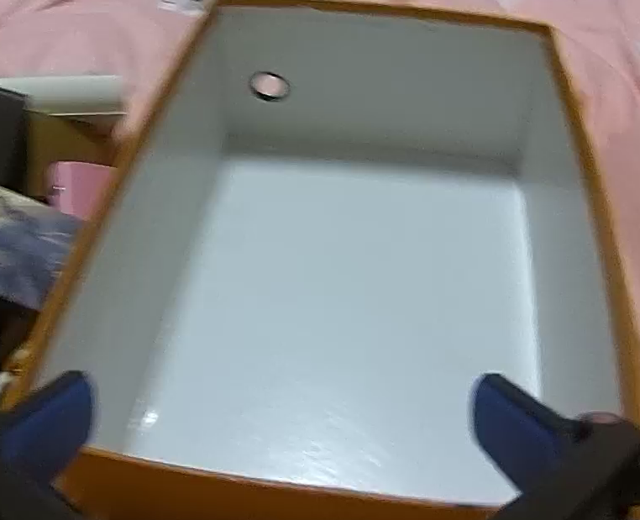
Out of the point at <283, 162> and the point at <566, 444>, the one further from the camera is the point at <283, 162>.
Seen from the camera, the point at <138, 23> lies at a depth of 47.4 cm.
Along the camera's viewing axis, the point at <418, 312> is 33.7 cm out.
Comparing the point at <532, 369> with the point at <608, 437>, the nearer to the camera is the point at <608, 437>.
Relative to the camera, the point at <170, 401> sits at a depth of 30.0 cm.
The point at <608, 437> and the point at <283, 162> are 34.0 cm apart.
